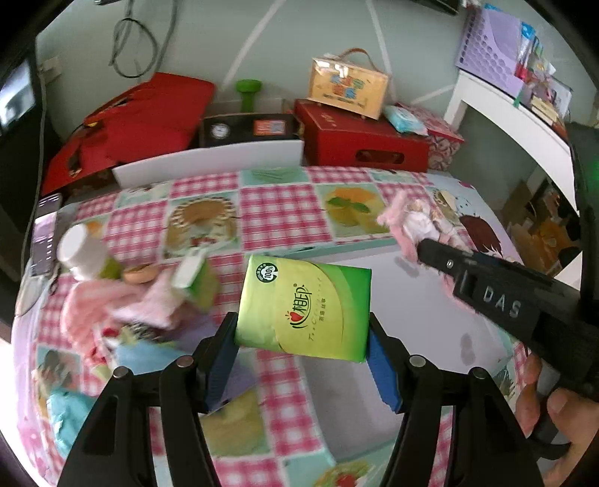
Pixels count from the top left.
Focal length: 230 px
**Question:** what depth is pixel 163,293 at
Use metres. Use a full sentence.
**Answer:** The z-distance from the camera to pixel 163,293 is 0.200 m.

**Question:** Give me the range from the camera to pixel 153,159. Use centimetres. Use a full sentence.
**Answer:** Pixel 153,159 appears at a camera distance of 34.7 cm.

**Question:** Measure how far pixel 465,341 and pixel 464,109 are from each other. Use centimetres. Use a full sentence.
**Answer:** As the crow flies, pixel 465,341 to pixel 464,109 is 76.0 cm.

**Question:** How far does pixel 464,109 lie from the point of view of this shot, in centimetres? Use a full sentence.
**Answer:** Pixel 464,109 appears at a camera distance of 51.0 cm.

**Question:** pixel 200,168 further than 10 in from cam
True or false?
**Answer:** true

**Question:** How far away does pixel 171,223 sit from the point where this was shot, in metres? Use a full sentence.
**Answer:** Measured from the camera, pixel 171,223 is 0.300 m away.

